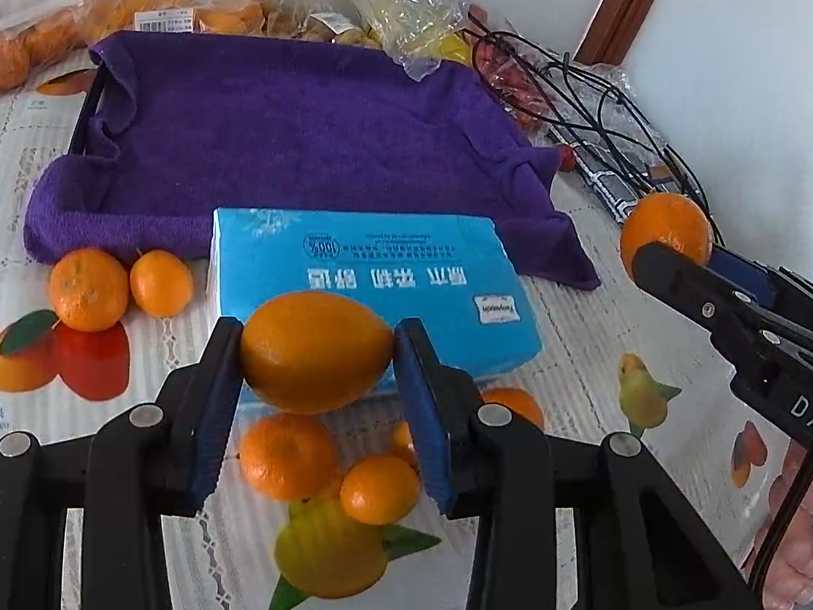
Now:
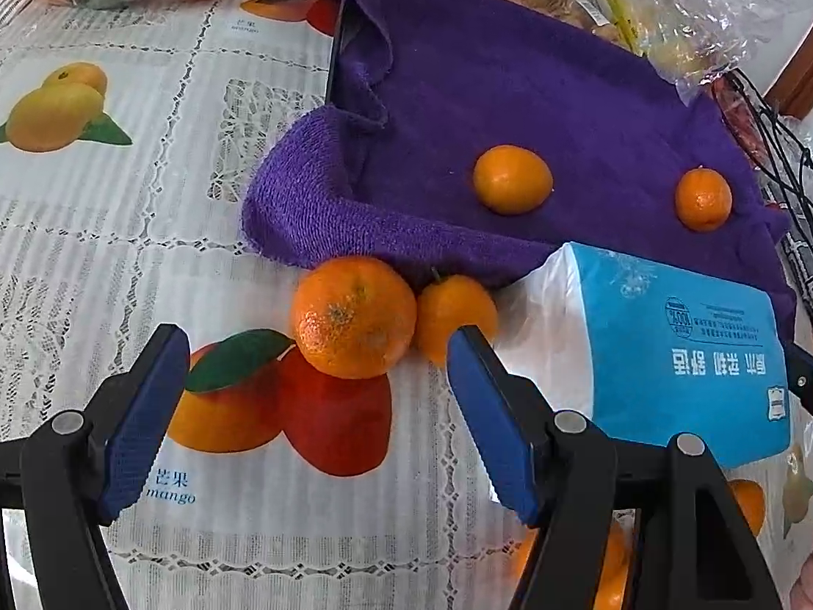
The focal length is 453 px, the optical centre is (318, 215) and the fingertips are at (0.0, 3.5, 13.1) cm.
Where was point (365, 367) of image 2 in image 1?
[92, 320]
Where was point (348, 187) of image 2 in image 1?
[82, 206]
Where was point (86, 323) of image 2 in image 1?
out of view
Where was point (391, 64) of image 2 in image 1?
[135, 112]
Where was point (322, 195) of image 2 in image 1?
[56, 213]
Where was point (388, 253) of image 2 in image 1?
[101, 242]
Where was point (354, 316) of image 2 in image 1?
[77, 286]
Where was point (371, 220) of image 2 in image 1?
[84, 222]
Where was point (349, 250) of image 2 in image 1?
[77, 245]
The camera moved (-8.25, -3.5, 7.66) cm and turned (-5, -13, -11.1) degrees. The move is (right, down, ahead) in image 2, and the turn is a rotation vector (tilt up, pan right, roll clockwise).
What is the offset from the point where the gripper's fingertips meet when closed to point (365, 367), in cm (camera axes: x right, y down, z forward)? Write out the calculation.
Same point in image 1: (92, 320)
Lens distortion: too large to triangulate
Depth ≈ 14.1 cm
Right of the camera ≈ 1.5 cm
Down from the camera ≈ 5.0 cm
From the fingertips = (right, down, depth) − fingertips = (1.5, 5.0, 14.1) − (0.0, 3.5, 13.1) = (1.5, 1.5, 1.0) cm
Between the fingers? maybe
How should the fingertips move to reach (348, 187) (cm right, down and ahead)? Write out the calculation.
Same point in image 1: (82, 206)
Lens distortion: too large to triangulate
Depth ≈ 16.5 cm
Right of the camera = (x − centre x) × depth / focal length = (348 − 318) × 16.5 / 453 = 1.1 cm
Down from the camera = (y − centre y) × depth / focal length = (187 − 215) × 16.5 / 453 = -1.0 cm
From the fingertips = (right, down, depth) − fingertips = (1.1, -1.0, 16.5) − (0.0, 3.5, 13.1) = (1.1, -4.5, 3.4) cm
Between the fingers? no
